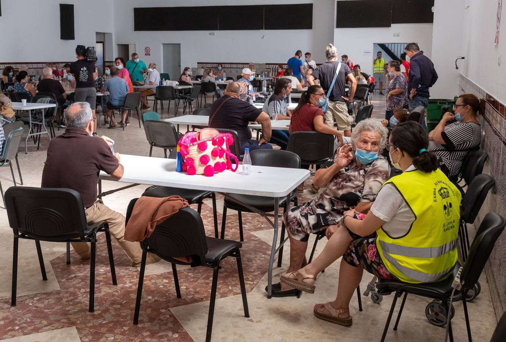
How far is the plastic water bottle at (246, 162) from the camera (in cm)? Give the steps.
Endpoints: (247, 148), (247, 174)
True size ~ 18.3 cm
Size in pixels = 174 - 148 = 26 px
Focal length ~ 510 px
Depth = focal length * true size / size in pixels = 510 * 18.3 / 26 = 359.0 cm
